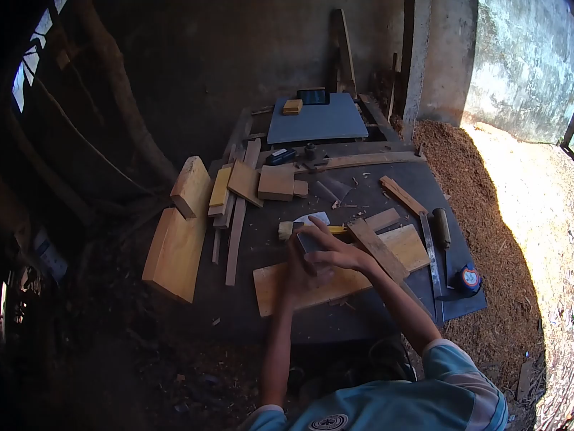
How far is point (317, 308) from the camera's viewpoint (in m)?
0.434

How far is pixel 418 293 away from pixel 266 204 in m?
0.466

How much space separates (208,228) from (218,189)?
0.371ft

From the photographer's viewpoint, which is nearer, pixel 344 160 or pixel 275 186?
pixel 275 186

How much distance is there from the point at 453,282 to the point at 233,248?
0.543 m

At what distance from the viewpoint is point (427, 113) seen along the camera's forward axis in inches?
54.36

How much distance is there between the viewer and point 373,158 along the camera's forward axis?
2.217 feet

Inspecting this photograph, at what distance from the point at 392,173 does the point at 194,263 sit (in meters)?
0.633

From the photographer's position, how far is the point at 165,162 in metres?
1.284

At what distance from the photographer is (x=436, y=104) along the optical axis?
1291 mm

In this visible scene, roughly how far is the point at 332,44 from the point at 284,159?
0.902 meters

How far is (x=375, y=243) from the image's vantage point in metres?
0.460

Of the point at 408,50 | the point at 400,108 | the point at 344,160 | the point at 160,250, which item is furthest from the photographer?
the point at 400,108

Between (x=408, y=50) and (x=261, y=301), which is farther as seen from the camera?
(x=408, y=50)

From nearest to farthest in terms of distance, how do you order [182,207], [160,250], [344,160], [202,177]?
1. [160,250]
2. [182,207]
3. [202,177]
4. [344,160]

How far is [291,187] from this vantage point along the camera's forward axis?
2.006 feet

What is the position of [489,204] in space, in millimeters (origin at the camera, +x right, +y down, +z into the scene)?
(1506, -101, 1131)

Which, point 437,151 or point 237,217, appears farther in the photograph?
point 437,151

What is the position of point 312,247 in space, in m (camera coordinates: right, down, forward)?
(0.045, 0.058, 0.395)

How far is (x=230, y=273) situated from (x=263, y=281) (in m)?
0.080

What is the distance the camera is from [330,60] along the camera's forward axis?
42.59 inches

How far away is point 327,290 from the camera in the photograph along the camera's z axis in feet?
1.451

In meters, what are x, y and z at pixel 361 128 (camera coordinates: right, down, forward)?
(0.292, -0.353, 0.804)
